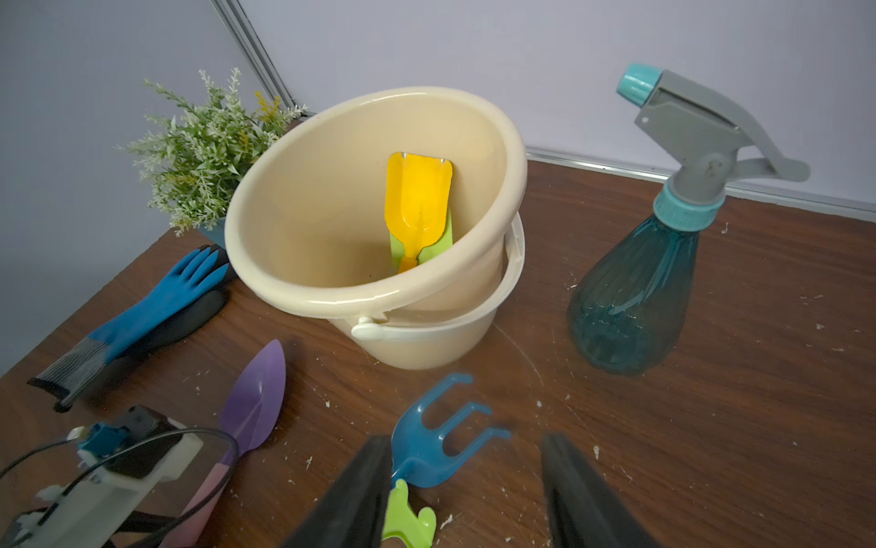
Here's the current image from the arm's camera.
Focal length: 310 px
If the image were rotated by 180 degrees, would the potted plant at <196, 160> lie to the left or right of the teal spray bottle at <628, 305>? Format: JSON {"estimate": "right"}
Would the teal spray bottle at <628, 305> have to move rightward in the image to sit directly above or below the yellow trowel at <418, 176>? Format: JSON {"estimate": "no"}
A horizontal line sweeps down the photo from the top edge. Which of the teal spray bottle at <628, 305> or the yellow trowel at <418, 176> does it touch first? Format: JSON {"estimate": "the yellow trowel"}
